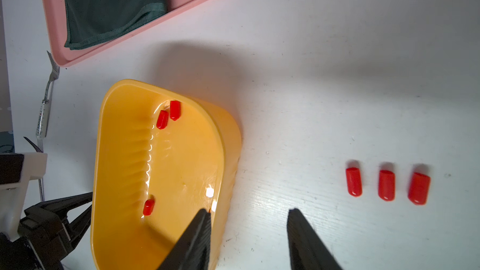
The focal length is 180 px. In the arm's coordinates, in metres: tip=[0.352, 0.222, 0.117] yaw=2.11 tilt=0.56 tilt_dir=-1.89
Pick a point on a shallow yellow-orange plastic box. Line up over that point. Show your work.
Shallow yellow-orange plastic box: at (174, 165)
Where the gripper would land: (284, 160)
Gap right in the picture ≈ -0.151 m
Gap up in the picture ≈ -0.023 m
Picture right, in the arm's axes = (cos(yaw), sin(yaw)) = (cos(2.11), sin(2.11)) = (-0.513, 0.858)
Picture up, in the arm's axes = (-sin(yaw), cos(yaw)) = (-0.858, -0.513)
Move = gap right × picture right + gap up × picture up = -0.151 × (-0.513, 0.858) + (-0.023) × (-0.858, -0.513) = (0.097, -0.118) m
New position = tip + move = (0.352, 0.222) + (0.097, -0.118) = (0.449, 0.104) m
Distance to move = √(0.097² + (-0.118)²) = 0.153 m
Lined up to begin with (within 0.02 m)? 0.153 ≥ 0.02, so no
